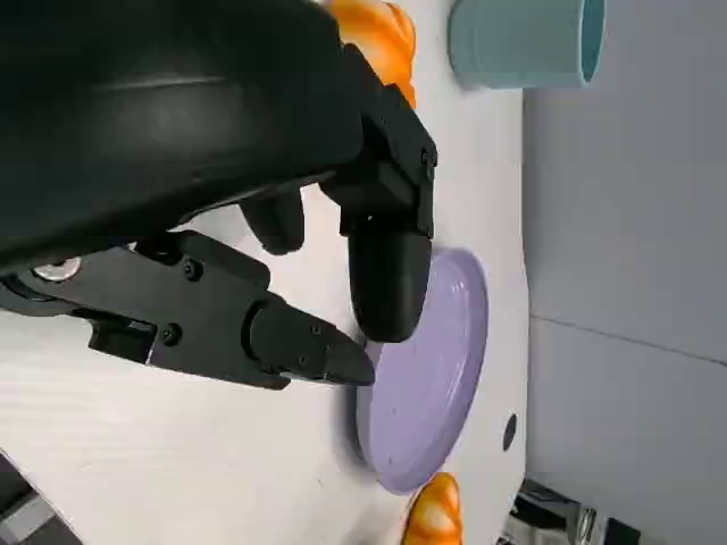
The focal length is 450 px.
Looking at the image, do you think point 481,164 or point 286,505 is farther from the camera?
point 481,164

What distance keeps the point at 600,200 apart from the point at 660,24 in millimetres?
172

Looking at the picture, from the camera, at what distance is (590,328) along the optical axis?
573 mm

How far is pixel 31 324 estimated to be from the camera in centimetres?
14.6

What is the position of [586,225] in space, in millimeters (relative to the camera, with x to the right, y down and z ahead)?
(249, -56, 512)

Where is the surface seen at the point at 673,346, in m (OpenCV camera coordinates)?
(0.358, 0.086, 0.522)

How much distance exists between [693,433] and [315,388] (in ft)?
1.794

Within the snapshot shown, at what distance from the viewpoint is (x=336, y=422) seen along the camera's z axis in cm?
29.5

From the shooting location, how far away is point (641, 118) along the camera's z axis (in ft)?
1.419

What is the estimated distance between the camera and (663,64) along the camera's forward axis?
0.403 meters

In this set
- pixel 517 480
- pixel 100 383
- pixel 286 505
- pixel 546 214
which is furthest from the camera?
pixel 517 480

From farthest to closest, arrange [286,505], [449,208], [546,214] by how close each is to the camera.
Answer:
[546,214], [449,208], [286,505]

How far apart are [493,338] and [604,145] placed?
23.9cm

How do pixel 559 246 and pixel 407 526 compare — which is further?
pixel 559 246

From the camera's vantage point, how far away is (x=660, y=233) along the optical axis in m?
0.470

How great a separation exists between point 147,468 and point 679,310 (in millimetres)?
541

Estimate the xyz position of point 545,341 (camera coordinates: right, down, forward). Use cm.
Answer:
(24.5, 9.4, 62.2)

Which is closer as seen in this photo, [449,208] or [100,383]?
[100,383]

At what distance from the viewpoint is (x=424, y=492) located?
1.330 ft

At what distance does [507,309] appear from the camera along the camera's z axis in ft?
1.766

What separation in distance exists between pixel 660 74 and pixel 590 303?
26.8cm

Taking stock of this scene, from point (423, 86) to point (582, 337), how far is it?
16.77 inches

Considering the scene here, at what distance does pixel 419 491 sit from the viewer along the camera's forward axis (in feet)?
1.342
